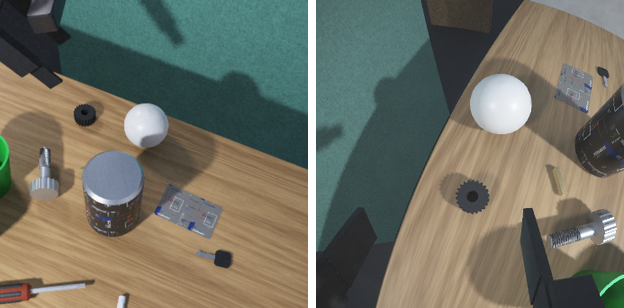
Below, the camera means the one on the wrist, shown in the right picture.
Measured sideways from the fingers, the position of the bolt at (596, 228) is 0.139m right.
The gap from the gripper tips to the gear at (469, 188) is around 0.102m.
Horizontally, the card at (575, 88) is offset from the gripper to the right.
